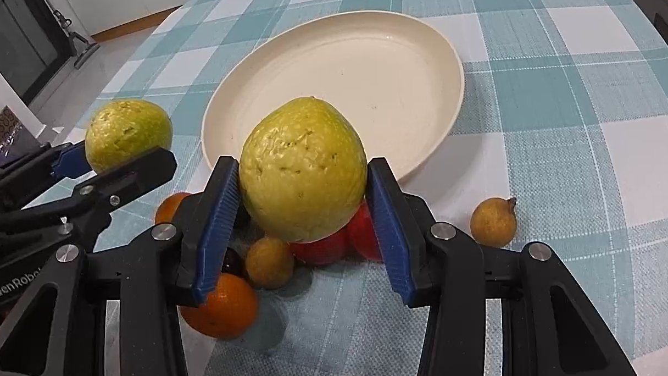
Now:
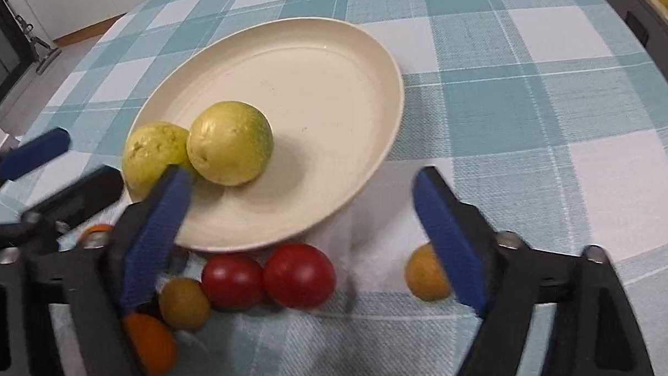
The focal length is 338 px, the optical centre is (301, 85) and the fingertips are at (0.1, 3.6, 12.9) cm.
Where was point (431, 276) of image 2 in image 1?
[495, 223]
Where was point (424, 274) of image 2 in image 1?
[489, 222]
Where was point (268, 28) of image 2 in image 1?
[333, 20]
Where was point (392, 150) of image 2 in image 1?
[454, 126]
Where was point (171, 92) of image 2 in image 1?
[242, 77]
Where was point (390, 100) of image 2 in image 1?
[451, 84]
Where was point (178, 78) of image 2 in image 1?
[248, 64]
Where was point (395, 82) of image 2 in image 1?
[456, 68]
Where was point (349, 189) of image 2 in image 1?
[416, 159]
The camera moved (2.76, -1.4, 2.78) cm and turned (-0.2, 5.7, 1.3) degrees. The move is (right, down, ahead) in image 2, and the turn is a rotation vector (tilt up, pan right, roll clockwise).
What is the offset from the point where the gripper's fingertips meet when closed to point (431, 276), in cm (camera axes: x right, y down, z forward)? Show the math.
Same point in image 1: (495, 223)
Lens distortion: too large to triangulate
Depth by eye ≈ 11.5 cm
Right of the camera ≈ 5.3 cm
Down from the camera ≈ 7.8 cm
Offset = (right, down, depth) − fingertips = (5.3, 7.8, 11.5) − (0.1, 3.6, 12.9) = (5.2, 4.2, -1.4) cm
Between the fingers? no
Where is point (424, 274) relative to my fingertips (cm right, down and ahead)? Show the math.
Same point in image 1: (489, 222)
Lens distortion: too large to triangulate
Depth by eye ≈ 11.7 cm
Right of the camera ≈ 5.1 cm
Down from the camera ≈ 7.8 cm
Offset = (right, down, depth) − fingertips = (5.1, 7.8, 11.7) − (0.1, 3.6, 12.9) = (5.0, 4.2, -1.2) cm
Between the fingers? no
